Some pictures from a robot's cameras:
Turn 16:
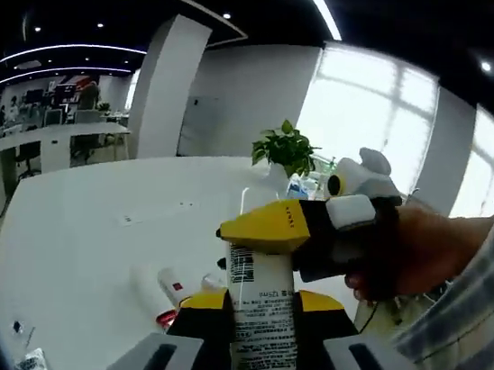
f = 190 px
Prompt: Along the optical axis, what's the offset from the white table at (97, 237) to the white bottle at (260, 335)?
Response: Roughly -0.27 metres

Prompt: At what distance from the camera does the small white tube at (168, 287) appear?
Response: Roughly 0.28 metres

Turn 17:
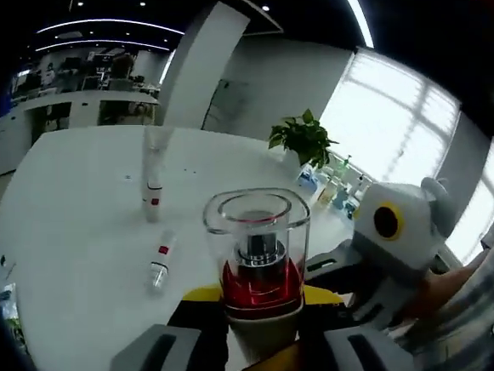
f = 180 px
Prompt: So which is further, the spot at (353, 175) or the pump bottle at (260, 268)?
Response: The spot at (353, 175)

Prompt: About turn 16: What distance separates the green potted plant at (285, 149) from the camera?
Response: Roughly 1.02 metres

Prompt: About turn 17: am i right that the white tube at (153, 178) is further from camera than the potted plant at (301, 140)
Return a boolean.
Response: False

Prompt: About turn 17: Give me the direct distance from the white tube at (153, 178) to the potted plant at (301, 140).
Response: Roughly 0.82 metres

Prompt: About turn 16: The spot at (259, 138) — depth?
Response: Roughly 2.75 metres

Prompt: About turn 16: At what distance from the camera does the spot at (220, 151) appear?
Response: Roughly 3.15 metres

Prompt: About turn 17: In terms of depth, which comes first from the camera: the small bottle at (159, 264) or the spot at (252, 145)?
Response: The small bottle at (159, 264)

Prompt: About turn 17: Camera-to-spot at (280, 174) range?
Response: Roughly 0.91 metres

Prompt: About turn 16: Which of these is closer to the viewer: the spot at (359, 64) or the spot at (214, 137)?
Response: The spot at (359, 64)

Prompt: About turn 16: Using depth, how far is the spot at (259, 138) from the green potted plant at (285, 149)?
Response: Roughly 1.81 metres

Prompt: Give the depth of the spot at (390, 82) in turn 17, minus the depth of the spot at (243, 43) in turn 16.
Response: -1.20 metres

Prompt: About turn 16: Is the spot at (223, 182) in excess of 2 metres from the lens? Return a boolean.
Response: False

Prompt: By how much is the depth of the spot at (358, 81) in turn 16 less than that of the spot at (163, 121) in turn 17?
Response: 0.48 metres

